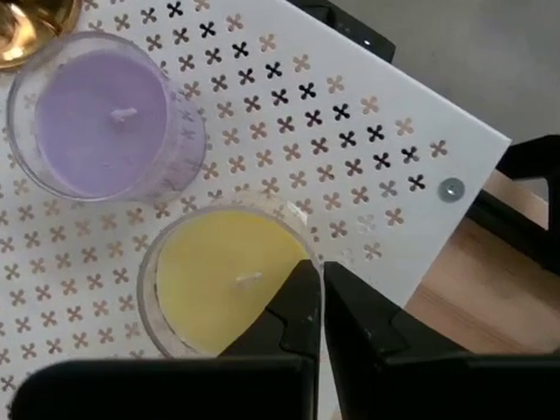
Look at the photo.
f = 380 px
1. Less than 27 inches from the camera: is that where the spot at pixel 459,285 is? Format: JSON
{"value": true}
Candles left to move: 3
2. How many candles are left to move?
There are 3 candles left to move.
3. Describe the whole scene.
Two candles in clear glass holders, one purple and one yellow, stand on a white surface with a pattern of small cut-out shapes. A shiny gold-colored object is partly visible in the top left corner, and black gripper fingers reach in from the bottom over the yellow candle. Beyond the edge of the white surface there are black parts, a grey area and some wood.
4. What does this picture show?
A black gripper is positioned at a yellow candle in a glass, with a purple candle nearby on a white perforated surface.
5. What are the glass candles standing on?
A white perforated surface
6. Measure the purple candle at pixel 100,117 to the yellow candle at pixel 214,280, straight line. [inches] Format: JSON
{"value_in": 2.5}
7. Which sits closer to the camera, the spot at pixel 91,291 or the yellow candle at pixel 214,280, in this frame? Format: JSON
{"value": "yellow candle at pixel 214,280"}
